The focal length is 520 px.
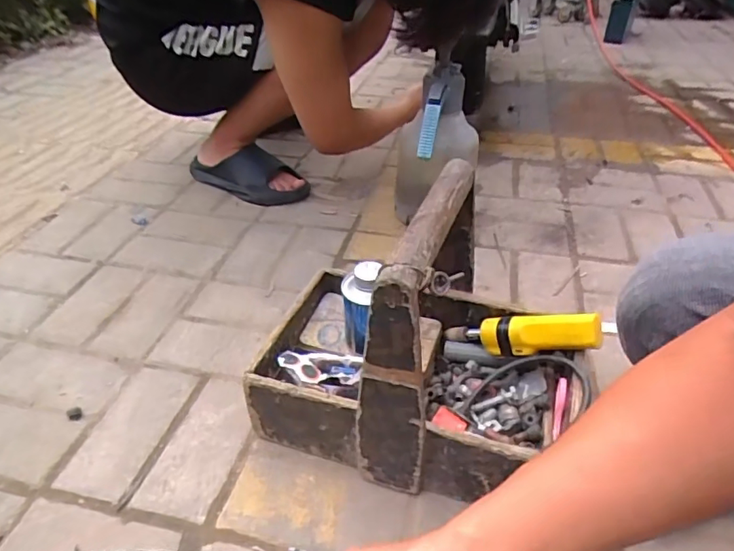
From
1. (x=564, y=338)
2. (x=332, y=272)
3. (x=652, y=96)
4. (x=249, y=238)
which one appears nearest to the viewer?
(x=564, y=338)

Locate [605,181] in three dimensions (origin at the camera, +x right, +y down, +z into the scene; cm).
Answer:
(51.8, -20.3, 113.5)

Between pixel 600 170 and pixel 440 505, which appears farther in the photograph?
pixel 600 170

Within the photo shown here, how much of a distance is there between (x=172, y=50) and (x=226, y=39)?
0.356 ft

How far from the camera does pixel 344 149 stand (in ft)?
3.273

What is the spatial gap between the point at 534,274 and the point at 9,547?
2.556 ft

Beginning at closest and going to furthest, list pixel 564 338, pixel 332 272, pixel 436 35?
pixel 564 338 → pixel 332 272 → pixel 436 35

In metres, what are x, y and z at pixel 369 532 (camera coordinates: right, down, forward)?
(0.003, 0.264, 0.537)

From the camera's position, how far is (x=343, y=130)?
0.964 metres

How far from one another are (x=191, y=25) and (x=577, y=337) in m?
0.786

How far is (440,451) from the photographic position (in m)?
0.525

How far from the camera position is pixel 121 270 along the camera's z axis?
2.927 ft

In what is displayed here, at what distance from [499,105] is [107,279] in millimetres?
1094

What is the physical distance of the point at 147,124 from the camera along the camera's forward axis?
4.525ft

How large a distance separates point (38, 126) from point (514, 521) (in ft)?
5.151

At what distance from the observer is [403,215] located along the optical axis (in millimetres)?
999

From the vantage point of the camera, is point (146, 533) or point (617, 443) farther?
point (146, 533)

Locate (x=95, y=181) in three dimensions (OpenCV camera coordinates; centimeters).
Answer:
(-58.6, -20.3, 113.2)

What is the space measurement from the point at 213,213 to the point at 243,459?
57.1 cm

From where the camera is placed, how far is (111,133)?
1.345 m

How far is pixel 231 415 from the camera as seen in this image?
646 mm

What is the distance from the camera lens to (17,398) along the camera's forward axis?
672mm
